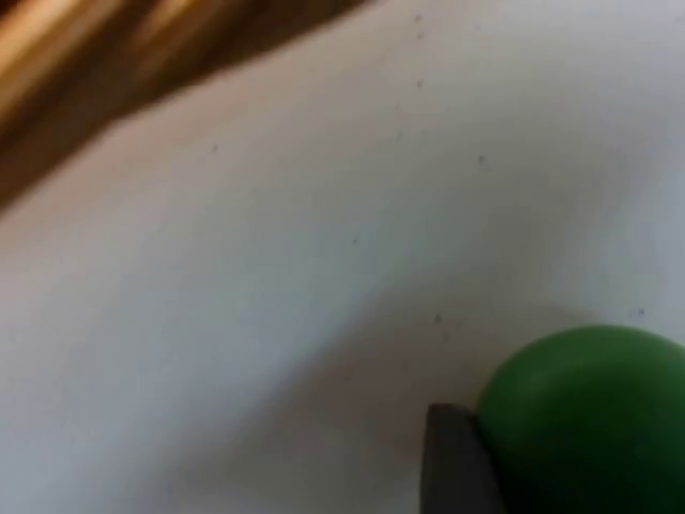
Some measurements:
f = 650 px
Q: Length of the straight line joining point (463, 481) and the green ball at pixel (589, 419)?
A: Roughly 1.0 inches.
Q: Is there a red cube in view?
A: No, none is visible.
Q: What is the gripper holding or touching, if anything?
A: Unclear; possibly the rounded green object
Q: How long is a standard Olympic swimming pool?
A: A standard Olympic swimming pool is 50 metres long.
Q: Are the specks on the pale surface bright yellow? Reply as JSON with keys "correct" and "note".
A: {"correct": false, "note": "The specks are dark, not bright yellow."}
